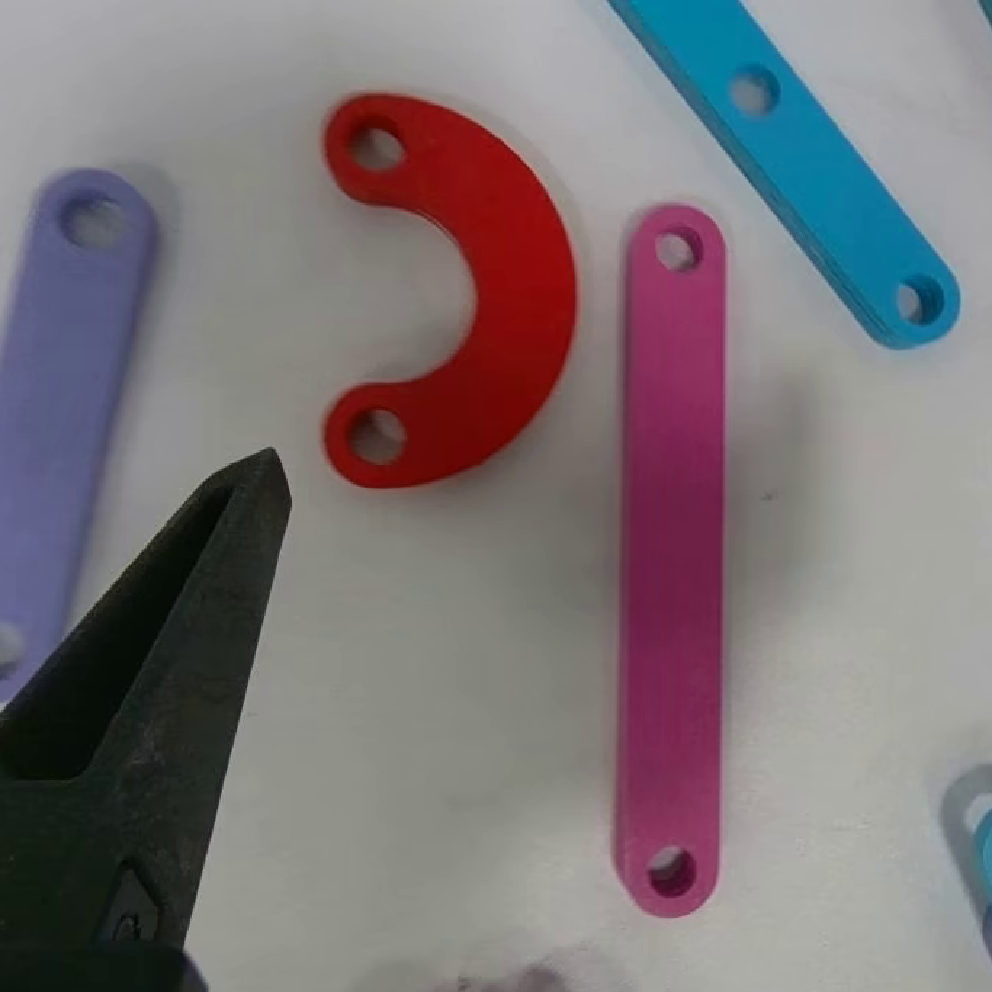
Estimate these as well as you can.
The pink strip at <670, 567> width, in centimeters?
1.9 centimeters

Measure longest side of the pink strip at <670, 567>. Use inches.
5.1 inches

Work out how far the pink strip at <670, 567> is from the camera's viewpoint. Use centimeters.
17.1 centimeters

